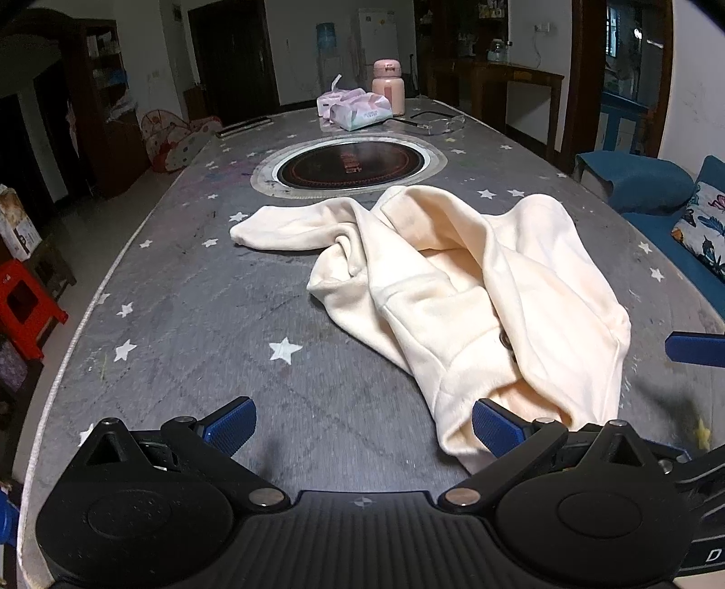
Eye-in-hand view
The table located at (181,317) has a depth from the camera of twenty-seven centimetres.
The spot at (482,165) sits forty-six centimetres from the camera.
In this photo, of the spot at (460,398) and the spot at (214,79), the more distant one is the spot at (214,79).
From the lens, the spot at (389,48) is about three hundred twenty-five centimetres away.
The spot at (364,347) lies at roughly twenty-three centimetres from the camera.
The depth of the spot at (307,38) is three hundred twenty-seven centimetres.
